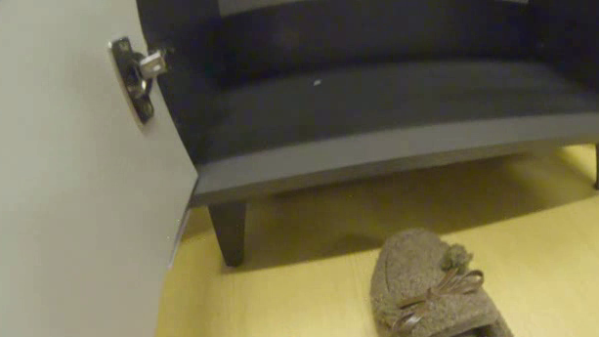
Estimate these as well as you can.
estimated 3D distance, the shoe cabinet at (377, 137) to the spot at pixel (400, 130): 2.0 cm
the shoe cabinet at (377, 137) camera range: 22.6 cm
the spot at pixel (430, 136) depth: 21.5 cm
